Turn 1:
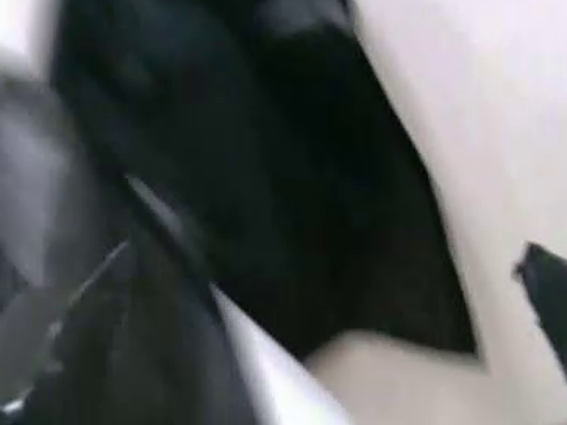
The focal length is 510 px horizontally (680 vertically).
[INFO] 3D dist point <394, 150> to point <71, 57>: 9 inches
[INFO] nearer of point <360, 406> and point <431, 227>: Point <431, 227>
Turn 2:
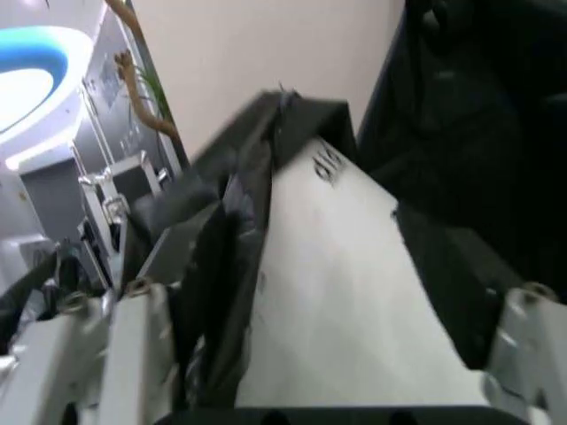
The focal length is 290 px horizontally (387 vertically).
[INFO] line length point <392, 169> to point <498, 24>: 6 inches
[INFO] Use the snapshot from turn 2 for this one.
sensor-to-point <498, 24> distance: 10 inches
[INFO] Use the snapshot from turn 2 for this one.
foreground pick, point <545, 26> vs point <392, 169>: Point <545, 26>
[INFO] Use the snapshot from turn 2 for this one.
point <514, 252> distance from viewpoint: 12 inches
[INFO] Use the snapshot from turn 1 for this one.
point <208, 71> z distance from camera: 15 inches
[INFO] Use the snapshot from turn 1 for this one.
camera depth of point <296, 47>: 13 inches
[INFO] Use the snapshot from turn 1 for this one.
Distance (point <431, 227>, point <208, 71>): 7 inches
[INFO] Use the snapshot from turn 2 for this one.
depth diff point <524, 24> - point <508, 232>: -2 inches
